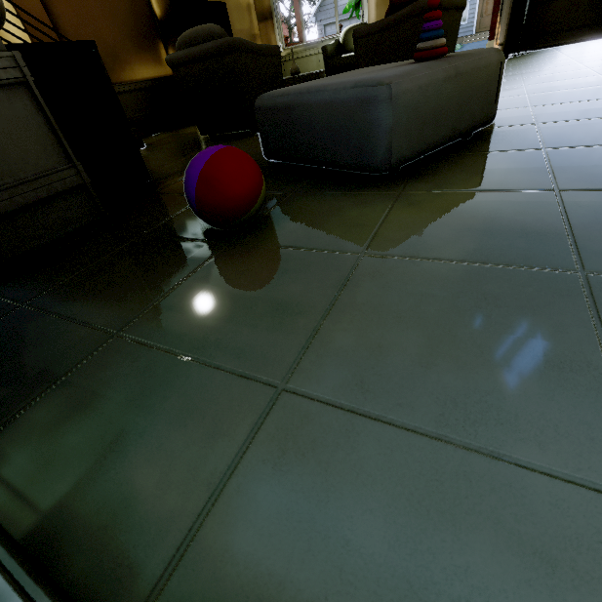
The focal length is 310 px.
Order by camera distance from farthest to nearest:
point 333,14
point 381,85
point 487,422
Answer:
point 333,14
point 381,85
point 487,422

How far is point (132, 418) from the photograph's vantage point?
584 mm

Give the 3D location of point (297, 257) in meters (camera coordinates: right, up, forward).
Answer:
(-0.01, 0.14, 0.97)

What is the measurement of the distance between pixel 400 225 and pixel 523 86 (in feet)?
9.20

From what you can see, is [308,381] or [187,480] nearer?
[187,480]

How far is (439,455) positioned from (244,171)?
38.5 inches

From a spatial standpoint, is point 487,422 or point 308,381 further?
point 308,381

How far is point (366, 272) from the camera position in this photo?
841mm

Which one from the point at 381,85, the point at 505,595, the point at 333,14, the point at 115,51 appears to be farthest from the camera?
the point at 333,14

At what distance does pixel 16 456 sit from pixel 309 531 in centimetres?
55

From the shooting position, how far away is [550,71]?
10.2ft

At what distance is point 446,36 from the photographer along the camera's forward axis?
3.24 m

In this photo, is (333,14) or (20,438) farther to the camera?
(333,14)

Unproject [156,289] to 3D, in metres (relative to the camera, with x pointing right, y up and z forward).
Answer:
(-0.45, 0.04, 0.96)

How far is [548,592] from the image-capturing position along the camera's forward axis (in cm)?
32

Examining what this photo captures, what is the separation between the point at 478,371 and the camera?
0.54 metres

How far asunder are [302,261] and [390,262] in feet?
0.84

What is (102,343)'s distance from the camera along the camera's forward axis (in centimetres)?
78

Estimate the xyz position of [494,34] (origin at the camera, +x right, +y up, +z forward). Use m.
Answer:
(4.04, 5.57, 6.58)

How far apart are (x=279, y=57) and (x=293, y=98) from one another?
7.38ft

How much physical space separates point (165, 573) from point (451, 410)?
452mm

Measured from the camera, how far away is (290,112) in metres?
1.54

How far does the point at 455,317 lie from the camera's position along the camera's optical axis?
655 mm
